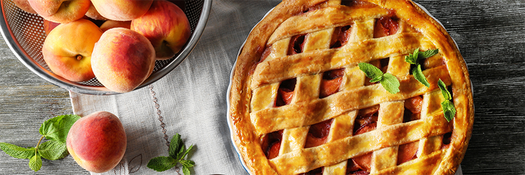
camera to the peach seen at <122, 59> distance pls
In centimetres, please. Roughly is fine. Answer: Depth: 38 cm.
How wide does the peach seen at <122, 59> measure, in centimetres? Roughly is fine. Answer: 6 cm
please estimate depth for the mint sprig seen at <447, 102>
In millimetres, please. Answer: Roughly 440 mm.
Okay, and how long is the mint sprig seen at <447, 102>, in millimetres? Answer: I'd guess 48 mm.
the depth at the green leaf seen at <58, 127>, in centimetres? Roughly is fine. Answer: Approximately 52 cm.
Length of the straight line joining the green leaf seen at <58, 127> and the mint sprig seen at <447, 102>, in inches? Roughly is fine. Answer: I'd say 20 in.
